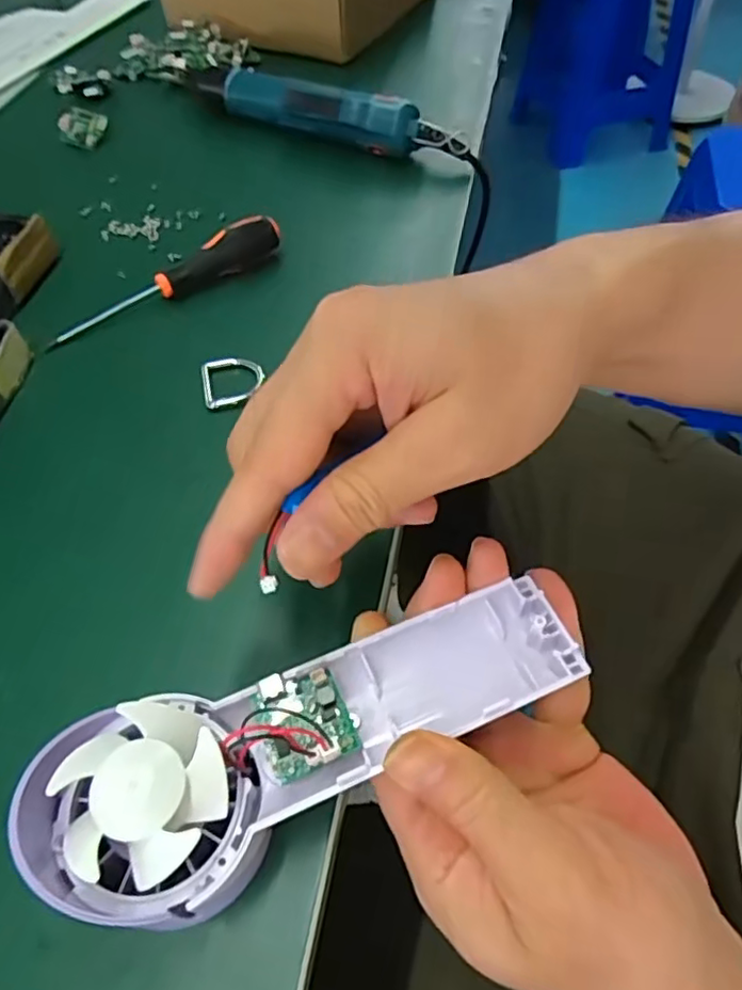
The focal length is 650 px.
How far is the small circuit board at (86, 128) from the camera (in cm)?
48.7
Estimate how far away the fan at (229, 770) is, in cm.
20.6
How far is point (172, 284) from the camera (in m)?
0.361
